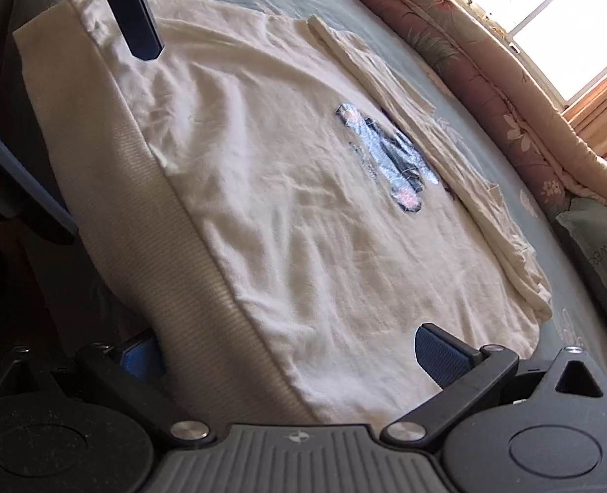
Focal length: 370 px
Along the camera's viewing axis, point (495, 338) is 24.8 cm out.
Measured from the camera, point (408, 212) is 26.1 cm away.
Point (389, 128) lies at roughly 32.8 cm from the camera.
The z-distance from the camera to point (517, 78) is 83.7 cm.
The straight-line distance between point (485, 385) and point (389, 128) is 29.7 cm.
